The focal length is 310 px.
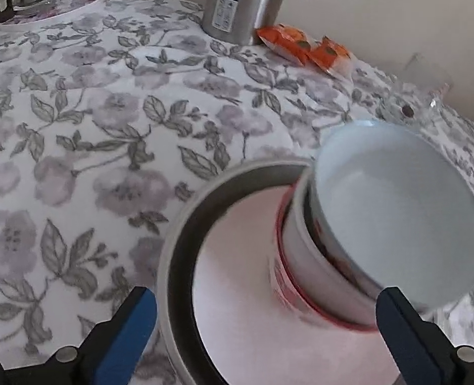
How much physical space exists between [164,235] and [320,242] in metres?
0.166

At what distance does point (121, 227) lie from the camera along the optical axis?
0.863 feet

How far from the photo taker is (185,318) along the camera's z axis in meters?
0.173

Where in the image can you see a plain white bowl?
(397, 213)

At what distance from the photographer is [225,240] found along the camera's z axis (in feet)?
0.692

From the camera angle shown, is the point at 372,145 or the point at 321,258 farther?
the point at 372,145

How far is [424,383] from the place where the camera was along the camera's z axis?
0.201 feet

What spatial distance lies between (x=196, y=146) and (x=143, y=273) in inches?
5.89

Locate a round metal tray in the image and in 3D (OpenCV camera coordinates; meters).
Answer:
(175, 264), at (-0.039, 0.045, 0.190)

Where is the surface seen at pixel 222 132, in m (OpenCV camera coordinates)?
(-0.017, -0.069, 0.353)

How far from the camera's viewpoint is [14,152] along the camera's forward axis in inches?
10.97

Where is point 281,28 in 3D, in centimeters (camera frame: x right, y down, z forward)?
(7.0, -27.4, 46.2)

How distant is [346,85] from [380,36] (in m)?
0.197

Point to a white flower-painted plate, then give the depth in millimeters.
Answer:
[246, 315], 198 millimeters

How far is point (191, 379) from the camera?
0.151 m

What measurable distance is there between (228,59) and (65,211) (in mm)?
308

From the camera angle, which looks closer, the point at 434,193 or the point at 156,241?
the point at 434,193

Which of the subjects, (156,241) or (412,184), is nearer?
(412,184)

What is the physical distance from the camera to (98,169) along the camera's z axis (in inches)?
11.44

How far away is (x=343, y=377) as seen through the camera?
0.185 m
